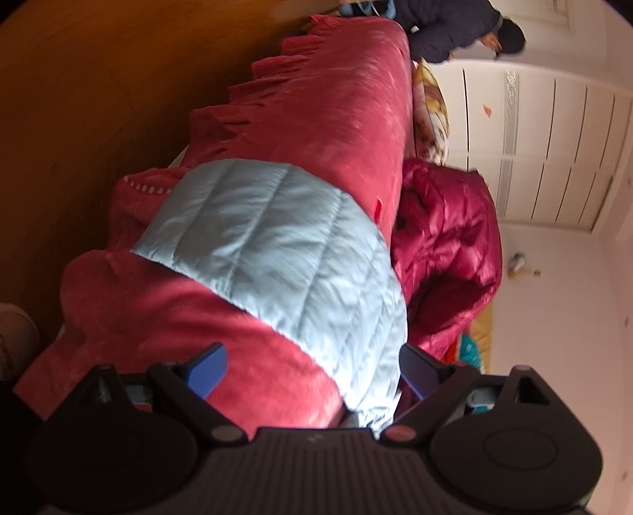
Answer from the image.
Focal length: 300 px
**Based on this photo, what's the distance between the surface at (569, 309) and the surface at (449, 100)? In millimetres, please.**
2024

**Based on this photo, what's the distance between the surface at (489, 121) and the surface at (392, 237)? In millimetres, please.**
2201

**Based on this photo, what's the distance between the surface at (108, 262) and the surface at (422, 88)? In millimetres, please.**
860

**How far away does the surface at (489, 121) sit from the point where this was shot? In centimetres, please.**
179.7

